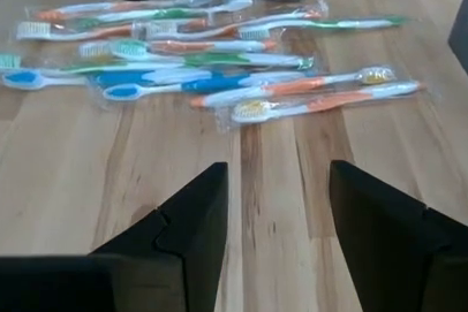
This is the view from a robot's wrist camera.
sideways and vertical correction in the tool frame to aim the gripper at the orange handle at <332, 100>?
In the gripper frame, pointing the fingers straight at the orange handle at <332, 100> calls for a shift of 6 cm to the right and 5 cm down.
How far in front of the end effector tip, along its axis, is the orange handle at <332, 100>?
For the fingertips to be even with the orange handle at <332, 100>, the arm must advance 21 cm.
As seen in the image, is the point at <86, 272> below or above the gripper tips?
In the image, the point at <86, 272> is below the gripper tips.
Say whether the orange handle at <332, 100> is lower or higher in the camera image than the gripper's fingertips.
In the camera image, the orange handle at <332, 100> appears higher than the gripper's fingertips.
